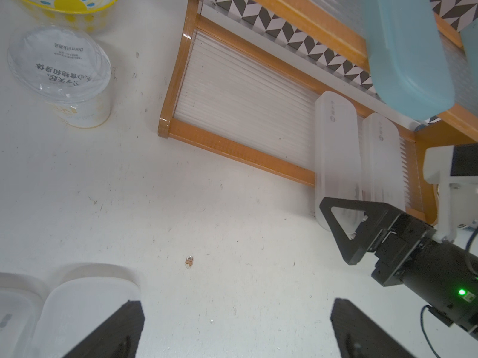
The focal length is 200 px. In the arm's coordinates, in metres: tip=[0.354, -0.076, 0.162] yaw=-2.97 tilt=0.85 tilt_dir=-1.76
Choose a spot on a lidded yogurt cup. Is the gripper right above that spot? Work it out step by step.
Lidded yogurt cup: pixel (63, 78)
Spot straight below the gripper: (175, 276)
Gap right in the image ≈ -0.118 m
Gap up in the image ≈ 0.159 m
Image right, in the arm's axes = (cos(yaw), sin(yaw)) = (cos(-2.97), sin(-2.97)) = (-0.985, -0.171)
Image up, in the arm's axes = (-sin(yaw), cos(yaw)) = (0.171, -0.985)
Move = gap right × image right + gap up × image up = -0.118 × (-0.985, -0.171) + 0.159 × (0.171, -0.985) = (0.143, -0.136) m
Goal = tip + move = (0.354, -0.076) + (0.143, -0.136) = (0.497, -0.212) m
Distance to move = √(0.143² + (-0.136)²) = 0.197 m
Lined up (within 0.02 m)? 0.197 ≥ 0.02, so no
